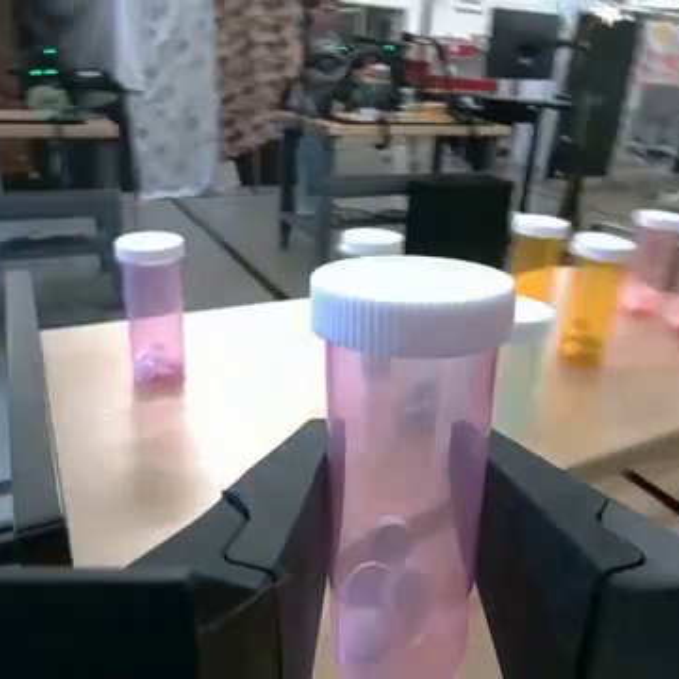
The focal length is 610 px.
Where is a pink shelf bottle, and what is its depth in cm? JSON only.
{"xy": [149, 308], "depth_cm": 25.0}
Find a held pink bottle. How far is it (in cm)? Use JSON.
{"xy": [410, 470], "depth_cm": 8.1}
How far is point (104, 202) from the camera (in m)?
2.68
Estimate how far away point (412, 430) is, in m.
0.08
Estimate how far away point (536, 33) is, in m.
3.58
